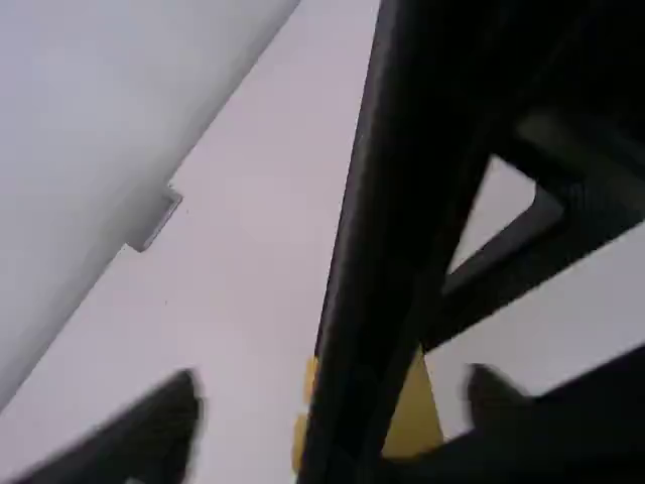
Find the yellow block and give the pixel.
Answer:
[415,411]

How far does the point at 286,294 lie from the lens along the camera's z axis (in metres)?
0.295

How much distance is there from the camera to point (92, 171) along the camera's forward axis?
0.348 metres

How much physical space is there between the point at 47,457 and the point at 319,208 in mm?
290

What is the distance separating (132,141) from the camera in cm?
36.8

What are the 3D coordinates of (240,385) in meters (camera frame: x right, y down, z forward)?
(-0.064, 0.099, 0.278)

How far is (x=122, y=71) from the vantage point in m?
0.336

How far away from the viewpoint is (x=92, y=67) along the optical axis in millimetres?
316

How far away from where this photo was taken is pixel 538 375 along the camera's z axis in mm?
222

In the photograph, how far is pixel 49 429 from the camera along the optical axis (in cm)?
31.6

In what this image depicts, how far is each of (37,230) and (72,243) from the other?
3.2 centimetres

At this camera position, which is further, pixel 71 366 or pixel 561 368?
pixel 71 366

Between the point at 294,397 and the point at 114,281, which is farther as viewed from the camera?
the point at 114,281

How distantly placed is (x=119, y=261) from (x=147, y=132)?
126 mm

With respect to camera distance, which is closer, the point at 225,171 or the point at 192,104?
the point at 225,171

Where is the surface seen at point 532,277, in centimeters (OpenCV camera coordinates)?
(4.4, 0.7, 8.5)

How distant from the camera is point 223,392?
0.280 meters

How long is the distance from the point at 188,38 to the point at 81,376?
12.56 inches
